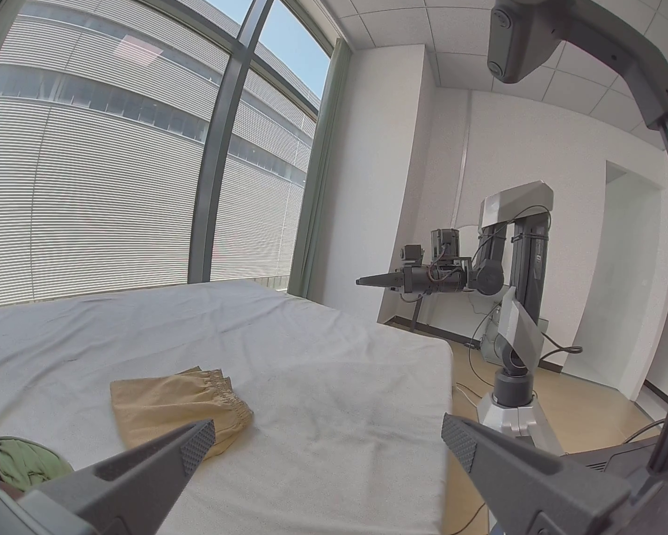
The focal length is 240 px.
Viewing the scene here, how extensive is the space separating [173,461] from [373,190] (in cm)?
225.0

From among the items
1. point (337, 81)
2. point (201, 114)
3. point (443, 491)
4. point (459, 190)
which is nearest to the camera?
point (443, 491)

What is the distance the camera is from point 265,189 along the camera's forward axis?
1.85 metres

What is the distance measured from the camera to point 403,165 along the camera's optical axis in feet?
6.71

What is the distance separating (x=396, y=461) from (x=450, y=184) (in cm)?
274.2

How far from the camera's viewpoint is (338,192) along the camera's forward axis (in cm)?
224.5

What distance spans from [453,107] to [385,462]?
3330 millimetres

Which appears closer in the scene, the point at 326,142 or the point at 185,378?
the point at 185,378

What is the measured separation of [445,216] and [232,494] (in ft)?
9.19

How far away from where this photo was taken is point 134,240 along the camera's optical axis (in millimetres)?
1105

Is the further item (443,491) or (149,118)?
(149,118)

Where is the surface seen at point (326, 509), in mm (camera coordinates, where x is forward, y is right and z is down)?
(253, -8, 357)

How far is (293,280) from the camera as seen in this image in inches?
85.90

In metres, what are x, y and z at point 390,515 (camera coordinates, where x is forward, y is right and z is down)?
(0.253, 0.095, 0.377)

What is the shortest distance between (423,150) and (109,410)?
290.1cm

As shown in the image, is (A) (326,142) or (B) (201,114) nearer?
(B) (201,114)

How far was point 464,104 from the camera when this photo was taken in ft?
7.86

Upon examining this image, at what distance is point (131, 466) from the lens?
0.04 meters

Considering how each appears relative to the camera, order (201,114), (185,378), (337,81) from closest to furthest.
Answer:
(185,378)
(201,114)
(337,81)

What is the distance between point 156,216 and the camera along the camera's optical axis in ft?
3.95

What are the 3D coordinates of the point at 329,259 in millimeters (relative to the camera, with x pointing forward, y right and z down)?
(2290, -42, -77)

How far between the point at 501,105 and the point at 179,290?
3573 millimetres

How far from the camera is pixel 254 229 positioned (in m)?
1.82
